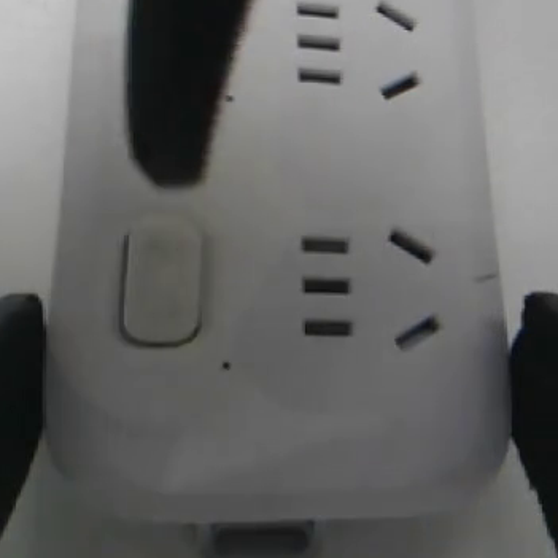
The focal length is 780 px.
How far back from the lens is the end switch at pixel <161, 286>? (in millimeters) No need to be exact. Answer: 116
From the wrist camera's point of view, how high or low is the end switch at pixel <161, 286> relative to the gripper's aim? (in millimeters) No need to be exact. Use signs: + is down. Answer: -15
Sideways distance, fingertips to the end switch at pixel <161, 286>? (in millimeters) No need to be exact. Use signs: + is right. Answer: -19
